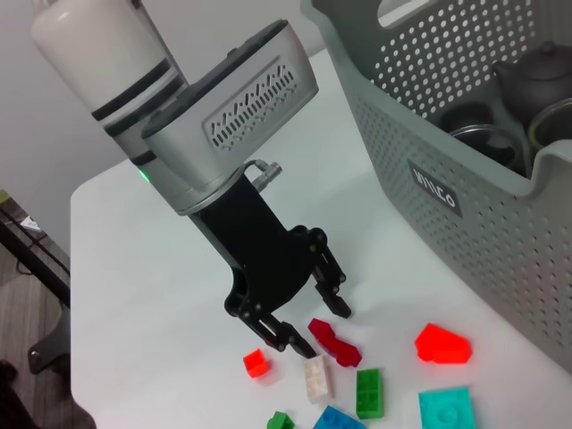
sensor-to-grey-green storage bin near (465, 206) distance: 32 cm
the small dark teapot near (536, 72) camera range: 49 cm
measured depth of point (318, 180): 57 cm
the dark red block near (335, 341) distance from viewpoint: 40 cm
front-most of point (162, 70), point (268, 288): Point (162, 70)
the dark red block near (335, 341)–the small dark teapot near (536, 72) distance: 30 cm
camera depth of point (420, 374): 37 cm
point (225, 175) depth estimate: 30 cm
